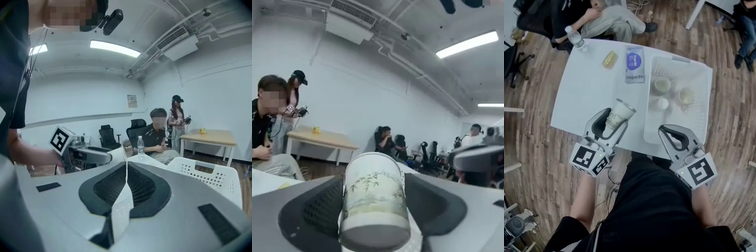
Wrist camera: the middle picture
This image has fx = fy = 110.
* **the point at (x=398, y=160) depth from viewpoint:** 2.22 m
* **the point at (x=436, y=56) camera depth:** 2.04 m
* **depth at the point at (x=318, y=168):** 1.89 m
* **closer: the point at (x=294, y=130) or the point at (x=432, y=65):** The point at (x=294, y=130)
